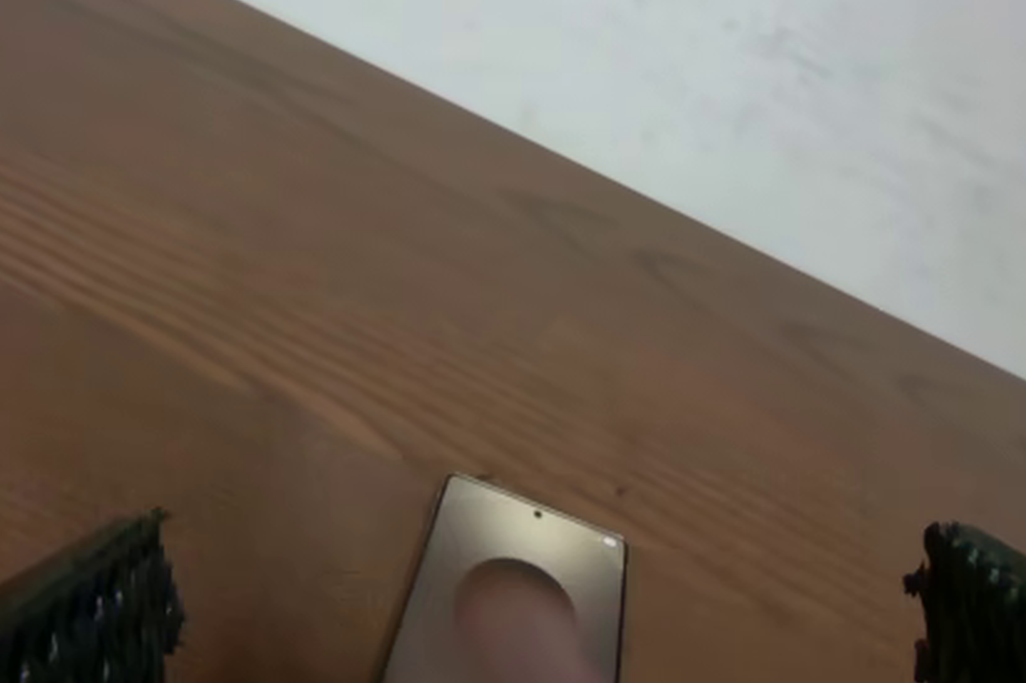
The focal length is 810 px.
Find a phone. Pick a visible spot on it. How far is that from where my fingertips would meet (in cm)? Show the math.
Where the fingertips would meet: pixel (560, 566), depth ≈ 9.5 cm
Phone: pixel (503, 661), depth ≈ 26.7 cm
Forward = object depth − fingertip depth = 26.7 − 9.5 = 17.2 cm
Right of the fingertips ≈ -2.1 cm
Down from the fingertips ≈ 9.3 cm
Straight-line distance = √(forward² + right² + down²) = √(17.2² + (-2.1)² + 9.3²) = 19.7 cm
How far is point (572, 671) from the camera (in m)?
0.28
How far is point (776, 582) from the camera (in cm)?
35.2
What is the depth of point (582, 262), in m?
0.50
